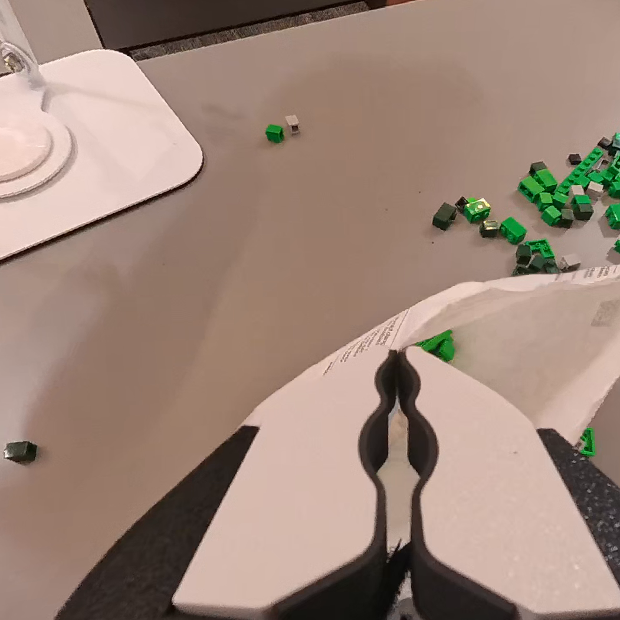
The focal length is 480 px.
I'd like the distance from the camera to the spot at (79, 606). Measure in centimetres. Relative to the camera, the spot at (79, 606) sits at a depth of 6.4 cm.
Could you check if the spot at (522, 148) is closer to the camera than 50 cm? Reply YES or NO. YES
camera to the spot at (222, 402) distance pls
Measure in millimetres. Relative to the camera, the spot at (222, 402) sits at a depth of 274 mm.
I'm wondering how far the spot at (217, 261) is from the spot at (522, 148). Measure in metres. In the real scene, the spot at (522, 148) and the spot at (217, 261) are separated by 0.245 m, point to point.
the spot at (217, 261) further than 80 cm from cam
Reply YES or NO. NO
